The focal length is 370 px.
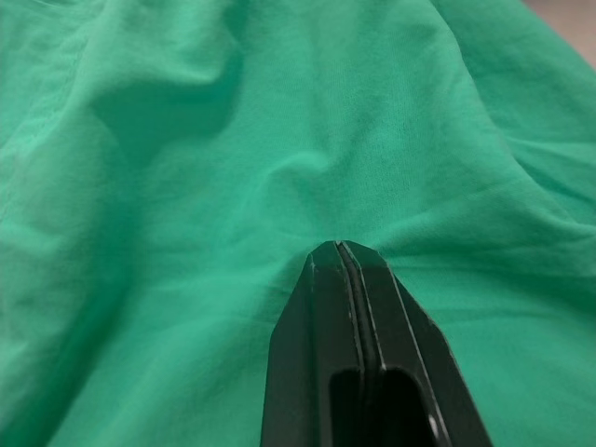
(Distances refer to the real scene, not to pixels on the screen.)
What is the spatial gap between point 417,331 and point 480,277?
0.034 metres

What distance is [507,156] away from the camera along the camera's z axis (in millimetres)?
88

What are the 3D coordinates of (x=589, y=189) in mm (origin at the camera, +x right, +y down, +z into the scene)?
(69, -8, 84)

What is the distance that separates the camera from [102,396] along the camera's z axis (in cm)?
7.8

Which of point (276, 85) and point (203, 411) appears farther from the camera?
point (276, 85)

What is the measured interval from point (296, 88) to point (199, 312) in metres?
0.072

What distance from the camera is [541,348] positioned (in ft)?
0.270

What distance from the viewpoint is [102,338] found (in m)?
0.083

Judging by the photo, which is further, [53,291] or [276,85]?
[276,85]

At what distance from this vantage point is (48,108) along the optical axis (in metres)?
0.105

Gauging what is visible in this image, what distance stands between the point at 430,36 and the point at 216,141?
0.225ft

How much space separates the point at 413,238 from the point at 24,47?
0.454 feet

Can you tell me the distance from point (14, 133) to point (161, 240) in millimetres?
56

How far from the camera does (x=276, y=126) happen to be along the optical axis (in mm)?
110

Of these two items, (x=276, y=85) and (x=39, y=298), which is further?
(x=276, y=85)

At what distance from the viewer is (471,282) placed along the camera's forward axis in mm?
88

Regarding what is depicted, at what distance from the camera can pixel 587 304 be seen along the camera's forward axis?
0.082m

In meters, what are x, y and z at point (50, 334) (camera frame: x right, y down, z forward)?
(-0.050, 0.023, 0.075)

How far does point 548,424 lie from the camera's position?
76 mm

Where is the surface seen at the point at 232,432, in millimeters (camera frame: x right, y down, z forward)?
(-13, 42, 74)
